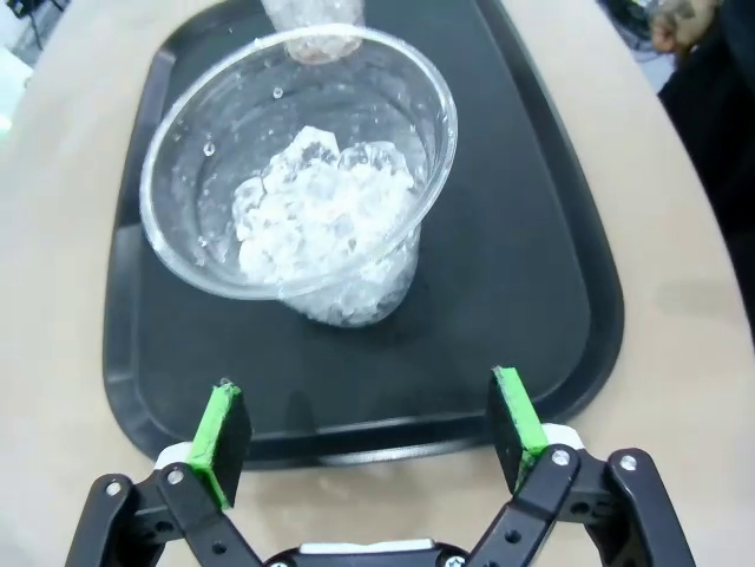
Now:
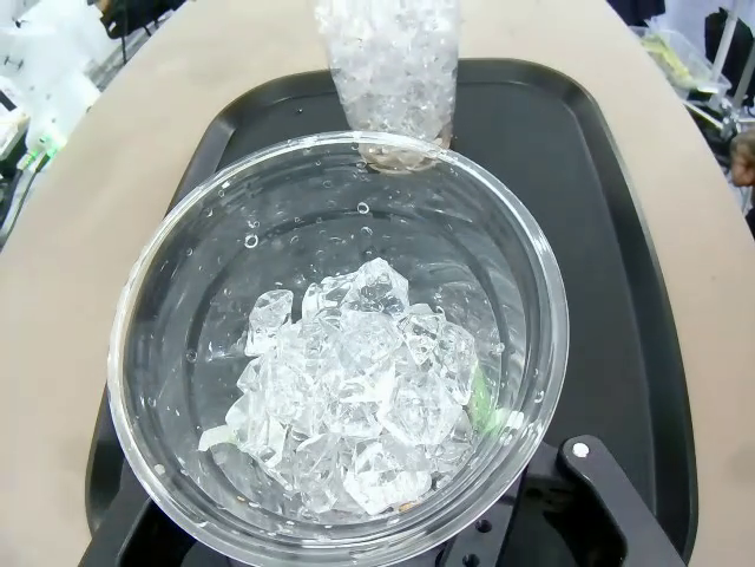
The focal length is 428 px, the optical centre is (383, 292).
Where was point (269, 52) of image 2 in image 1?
out of view
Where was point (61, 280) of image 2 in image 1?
[43, 227]
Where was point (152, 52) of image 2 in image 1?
[75, 18]
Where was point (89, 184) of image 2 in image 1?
[48, 141]
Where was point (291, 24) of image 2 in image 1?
out of view
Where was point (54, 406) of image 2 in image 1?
[62, 333]
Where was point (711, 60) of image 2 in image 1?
out of view
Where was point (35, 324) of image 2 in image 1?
[27, 273]
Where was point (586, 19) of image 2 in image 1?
out of view
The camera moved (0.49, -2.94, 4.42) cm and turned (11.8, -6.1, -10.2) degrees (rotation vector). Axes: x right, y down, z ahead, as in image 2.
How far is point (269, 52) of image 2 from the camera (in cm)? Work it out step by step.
In image 1: out of view, so can't triangulate
Estimated depth: about 34.9 cm
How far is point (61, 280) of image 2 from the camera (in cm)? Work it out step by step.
In image 1: (43, 227)
Lens distortion: too large to triangulate
Estimated depth: about 25.1 cm
